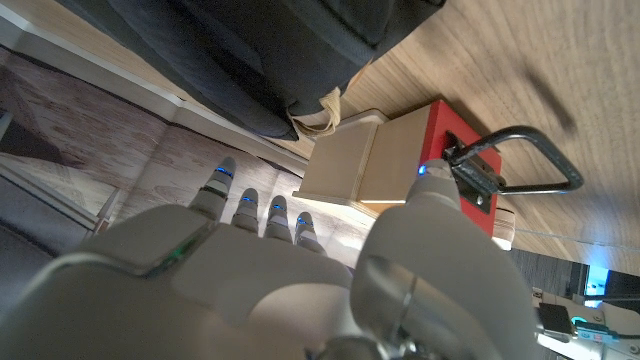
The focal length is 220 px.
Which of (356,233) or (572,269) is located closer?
(356,233)

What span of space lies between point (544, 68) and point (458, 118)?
0.064 metres

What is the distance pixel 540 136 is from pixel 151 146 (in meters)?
0.539

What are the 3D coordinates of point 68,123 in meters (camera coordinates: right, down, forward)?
(-0.419, -0.097, 0.376)

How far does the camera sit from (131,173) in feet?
1.311

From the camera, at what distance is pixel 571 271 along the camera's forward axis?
1.376 m

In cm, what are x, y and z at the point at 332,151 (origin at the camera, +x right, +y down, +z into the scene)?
(2.3, -4.3, 30.6)

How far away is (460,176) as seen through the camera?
19.9 centimetres

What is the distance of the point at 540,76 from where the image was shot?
0.151m

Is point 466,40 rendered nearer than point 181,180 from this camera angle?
Yes

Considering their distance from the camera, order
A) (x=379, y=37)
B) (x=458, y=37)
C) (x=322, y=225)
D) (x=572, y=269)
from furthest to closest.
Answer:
1. (x=572, y=269)
2. (x=322, y=225)
3. (x=458, y=37)
4. (x=379, y=37)

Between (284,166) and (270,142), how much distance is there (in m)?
0.066

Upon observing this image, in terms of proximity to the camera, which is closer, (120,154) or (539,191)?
(539,191)

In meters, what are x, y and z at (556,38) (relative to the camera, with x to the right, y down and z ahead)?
(0.139, -0.078, 0.128)

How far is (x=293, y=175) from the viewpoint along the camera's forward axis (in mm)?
525

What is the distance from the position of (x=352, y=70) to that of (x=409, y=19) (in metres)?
0.054

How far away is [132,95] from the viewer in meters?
0.424

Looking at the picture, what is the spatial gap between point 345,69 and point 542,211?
41.7 cm

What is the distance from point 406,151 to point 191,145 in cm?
41.4

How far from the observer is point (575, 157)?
210 millimetres

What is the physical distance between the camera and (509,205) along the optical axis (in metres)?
0.368

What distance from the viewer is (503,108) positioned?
18.6 cm

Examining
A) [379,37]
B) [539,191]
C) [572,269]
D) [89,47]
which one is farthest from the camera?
[572,269]
